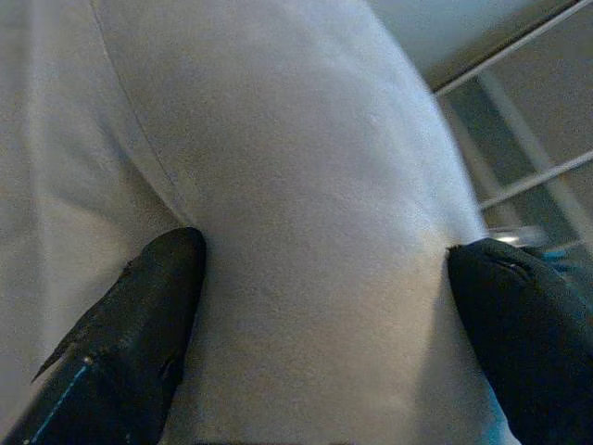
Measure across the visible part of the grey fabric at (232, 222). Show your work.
True size ≈ 13.4 cm
Opposite edges: (39, 222), (481, 222)
Apparent size = 481 − 39 = 442 px
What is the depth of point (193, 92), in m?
0.101
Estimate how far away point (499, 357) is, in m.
0.078
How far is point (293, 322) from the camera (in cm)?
8.1
